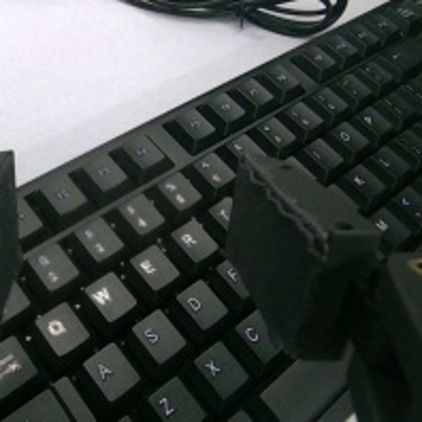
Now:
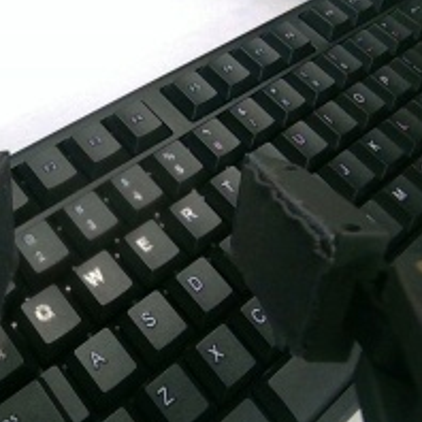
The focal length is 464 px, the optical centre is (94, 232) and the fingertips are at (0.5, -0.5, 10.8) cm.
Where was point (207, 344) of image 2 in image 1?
[205, 359]
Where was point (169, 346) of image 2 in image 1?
[170, 361]
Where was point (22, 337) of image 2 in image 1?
[36, 350]
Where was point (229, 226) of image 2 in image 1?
[225, 252]
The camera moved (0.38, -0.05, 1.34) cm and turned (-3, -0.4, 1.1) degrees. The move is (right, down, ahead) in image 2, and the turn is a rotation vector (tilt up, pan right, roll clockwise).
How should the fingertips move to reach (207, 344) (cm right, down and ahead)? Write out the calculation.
Match in image 1: (205, 359)
Lens distortion: small, but the parallax is too slight for a reliable depth
Depth ≈ 13.1 cm
Right of the camera = (x − centre x) × depth / focal length = (207 − 94) × 13.1 / 464 = 3.2 cm
Down from the camera = (y − centre y) × depth / focal length = (344 − 232) × 13.1 / 464 = 3.2 cm
Offset = (right, down, depth) − fingertips = (3.2, 3.2, 13.1) − (0.5, -0.5, 10.8) = (2.7, 3.7, 2.3) cm
Between the fingers? no
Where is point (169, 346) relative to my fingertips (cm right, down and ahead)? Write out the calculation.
Match in image 1: (170, 361)
Lens distortion: small
Corrected for the turn = (170, 361) rotated by (3, 0.4, -1.1) degrees = (175, 334)
Disparity in y = 334 − 346 = -12 px
Pixels from centre = 334 − 232 = 102 px
Depth = (focal length × move down − pixels from centre × move ahead) / disparity = (464 × (-0.05) − 102 × 1.34) / (-12) = (-23.2 − 136.68) / (-12) = -159.88 / (-12) = 13.3 cm
Right of the camera = (x − centre x) × depth / focal length = (169 − 94) × 13.3 / 464 = 2.1 cm
Down from the camera = (y − centre y) × depth / focal length = (346 − 232) × 13.3 / 464 = 3.3 cm
Offset = (right, down, depth) − fingertips = (2.1, 3.3, 13.3) − (0.5, -0.5, 10.8) = (1.6, 3.8, 2.5) cm
Between the fingers? no
